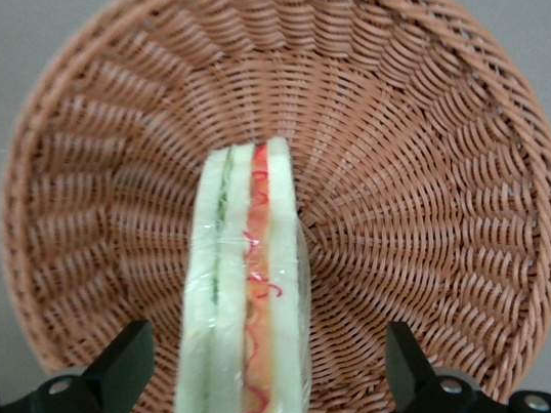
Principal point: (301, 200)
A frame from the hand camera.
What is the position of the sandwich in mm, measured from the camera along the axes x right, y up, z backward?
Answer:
[-23, -41, -165]
